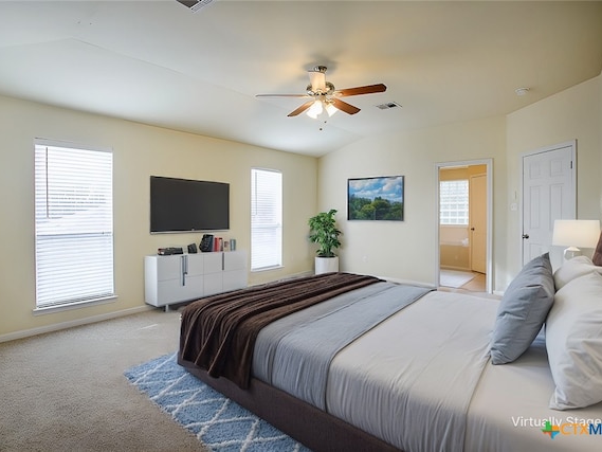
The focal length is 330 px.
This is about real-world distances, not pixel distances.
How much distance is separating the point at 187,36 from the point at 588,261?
3483 millimetres

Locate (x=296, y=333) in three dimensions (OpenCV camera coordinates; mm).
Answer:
(-27, 654, 2008)

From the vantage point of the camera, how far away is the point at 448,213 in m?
8.37

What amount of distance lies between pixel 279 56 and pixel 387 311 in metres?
2.51

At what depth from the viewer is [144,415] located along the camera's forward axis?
2141 mm

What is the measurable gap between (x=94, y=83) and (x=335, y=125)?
3625 mm

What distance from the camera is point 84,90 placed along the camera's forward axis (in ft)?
11.3

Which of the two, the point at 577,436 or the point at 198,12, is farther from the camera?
the point at 198,12

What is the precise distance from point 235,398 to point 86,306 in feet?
9.02

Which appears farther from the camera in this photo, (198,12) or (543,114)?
(543,114)

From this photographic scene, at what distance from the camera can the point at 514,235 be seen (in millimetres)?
4961

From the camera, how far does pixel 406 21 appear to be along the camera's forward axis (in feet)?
8.66

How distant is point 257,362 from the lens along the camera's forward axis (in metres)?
2.01

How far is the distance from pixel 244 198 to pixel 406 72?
331 centimetres

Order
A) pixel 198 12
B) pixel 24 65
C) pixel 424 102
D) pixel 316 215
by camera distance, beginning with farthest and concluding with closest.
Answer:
pixel 316 215
pixel 424 102
pixel 24 65
pixel 198 12

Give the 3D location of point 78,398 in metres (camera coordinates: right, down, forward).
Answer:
(-1.59, 1.24, 2.34)

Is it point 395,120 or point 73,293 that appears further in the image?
point 395,120

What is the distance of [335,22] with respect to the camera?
8.72ft

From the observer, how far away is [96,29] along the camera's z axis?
2.65m

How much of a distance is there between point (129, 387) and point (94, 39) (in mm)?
2876

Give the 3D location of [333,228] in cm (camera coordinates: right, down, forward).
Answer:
(66, 4, 677)

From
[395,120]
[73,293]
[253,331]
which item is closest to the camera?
[253,331]

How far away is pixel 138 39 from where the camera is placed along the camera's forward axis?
9.27 ft
